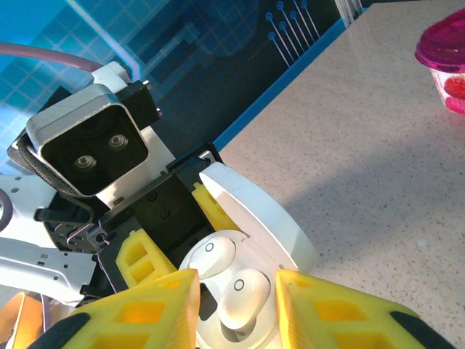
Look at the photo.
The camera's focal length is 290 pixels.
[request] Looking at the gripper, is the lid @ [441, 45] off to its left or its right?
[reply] Right
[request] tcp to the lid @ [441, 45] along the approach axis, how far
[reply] ~299 millimeters
